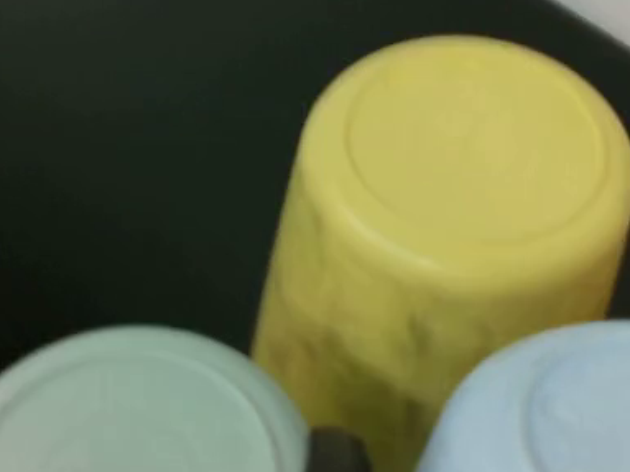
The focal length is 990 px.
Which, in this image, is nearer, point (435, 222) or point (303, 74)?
point (435, 222)

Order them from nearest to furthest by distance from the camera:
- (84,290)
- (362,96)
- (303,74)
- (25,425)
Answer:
(25,425), (362,96), (84,290), (303,74)

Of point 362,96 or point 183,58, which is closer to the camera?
point 362,96

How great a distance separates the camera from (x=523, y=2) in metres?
0.41

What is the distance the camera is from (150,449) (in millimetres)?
141

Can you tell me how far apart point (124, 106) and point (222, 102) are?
38 mm

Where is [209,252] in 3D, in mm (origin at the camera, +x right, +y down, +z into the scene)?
(-35, 5, 328)

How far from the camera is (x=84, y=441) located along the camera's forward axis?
0.466 ft

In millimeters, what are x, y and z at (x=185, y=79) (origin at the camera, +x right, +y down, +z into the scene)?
(-50, -61, 381)

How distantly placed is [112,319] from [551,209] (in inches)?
7.25

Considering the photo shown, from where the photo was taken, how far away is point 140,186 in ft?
1.14

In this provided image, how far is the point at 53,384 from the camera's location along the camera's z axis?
0.15 metres

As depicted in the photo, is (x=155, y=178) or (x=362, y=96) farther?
(x=155, y=178)

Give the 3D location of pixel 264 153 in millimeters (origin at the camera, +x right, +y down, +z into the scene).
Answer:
(-18, -30, 355)

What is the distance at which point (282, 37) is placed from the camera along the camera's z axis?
15.57 inches

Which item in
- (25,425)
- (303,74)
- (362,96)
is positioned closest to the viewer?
(25,425)

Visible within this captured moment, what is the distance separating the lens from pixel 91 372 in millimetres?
152

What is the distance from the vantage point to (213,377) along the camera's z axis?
0.15 m

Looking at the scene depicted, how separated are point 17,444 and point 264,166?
0.710 feet

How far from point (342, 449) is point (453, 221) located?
0.07 metres

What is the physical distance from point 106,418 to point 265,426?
0.077 feet

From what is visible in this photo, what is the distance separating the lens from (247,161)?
352 millimetres

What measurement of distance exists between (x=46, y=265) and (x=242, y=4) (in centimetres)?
14.7
